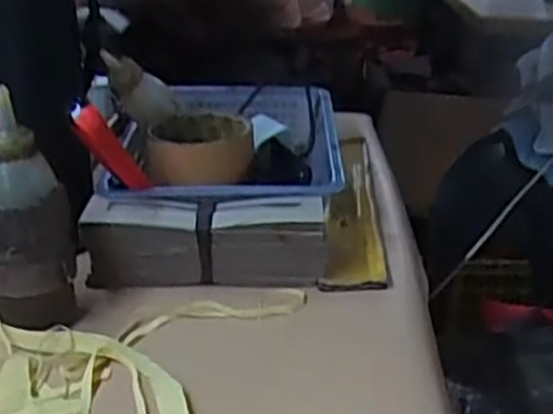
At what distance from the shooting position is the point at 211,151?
1.917ft

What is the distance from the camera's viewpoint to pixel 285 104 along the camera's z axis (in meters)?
0.73

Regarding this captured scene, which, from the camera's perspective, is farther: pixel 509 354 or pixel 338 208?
pixel 509 354

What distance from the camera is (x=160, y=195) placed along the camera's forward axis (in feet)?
1.73

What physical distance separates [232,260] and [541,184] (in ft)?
1.54

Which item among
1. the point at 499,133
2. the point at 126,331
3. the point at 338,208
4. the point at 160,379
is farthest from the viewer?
the point at 499,133

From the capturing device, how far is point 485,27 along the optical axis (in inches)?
64.73

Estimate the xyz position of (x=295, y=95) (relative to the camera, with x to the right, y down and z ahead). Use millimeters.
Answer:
(17, -104, 717)

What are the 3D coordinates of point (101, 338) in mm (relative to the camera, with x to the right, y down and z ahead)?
(-103, 78, 462)

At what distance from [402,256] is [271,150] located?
16.0cm

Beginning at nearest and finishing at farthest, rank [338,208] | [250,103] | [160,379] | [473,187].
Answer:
[160,379] → [338,208] → [250,103] → [473,187]

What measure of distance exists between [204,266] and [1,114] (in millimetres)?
162

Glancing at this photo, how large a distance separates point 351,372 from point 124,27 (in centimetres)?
138.9

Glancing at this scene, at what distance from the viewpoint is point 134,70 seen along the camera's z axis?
604 mm

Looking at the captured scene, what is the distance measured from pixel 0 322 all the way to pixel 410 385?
248 mm

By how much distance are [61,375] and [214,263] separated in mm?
125

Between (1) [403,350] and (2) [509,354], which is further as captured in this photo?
(2) [509,354]

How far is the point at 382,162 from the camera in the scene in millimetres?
724

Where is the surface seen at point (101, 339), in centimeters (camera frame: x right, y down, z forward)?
(-10.3, 7.8, 46.1)

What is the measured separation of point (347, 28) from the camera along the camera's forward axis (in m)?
1.97

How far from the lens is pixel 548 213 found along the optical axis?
92.3 cm

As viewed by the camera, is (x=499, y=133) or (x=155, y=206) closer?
(x=155, y=206)

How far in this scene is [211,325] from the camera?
49.1 cm
